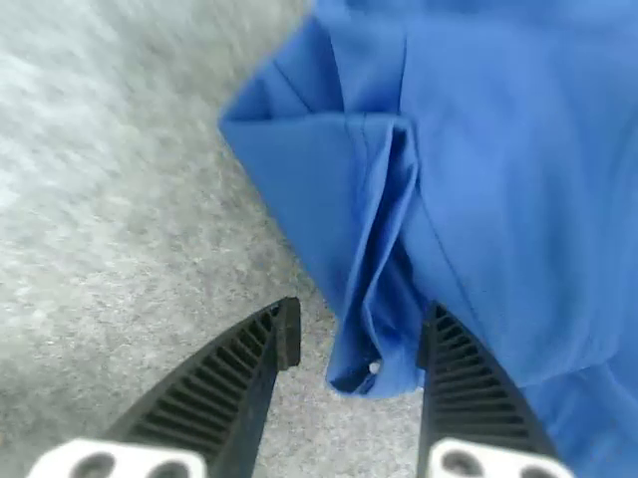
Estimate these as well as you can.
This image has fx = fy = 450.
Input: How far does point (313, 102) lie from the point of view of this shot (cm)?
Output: I'd estimate 15.0 cm.
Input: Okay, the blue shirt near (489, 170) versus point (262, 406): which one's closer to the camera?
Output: Point (262, 406) is nearer.
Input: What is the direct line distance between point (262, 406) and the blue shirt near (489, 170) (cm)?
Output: That's roughly 9.8 cm.
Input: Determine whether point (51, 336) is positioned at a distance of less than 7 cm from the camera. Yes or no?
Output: No.
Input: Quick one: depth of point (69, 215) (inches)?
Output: Looks like 6.6 in.
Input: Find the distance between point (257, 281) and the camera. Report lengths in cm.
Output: Looks like 17.5 cm.
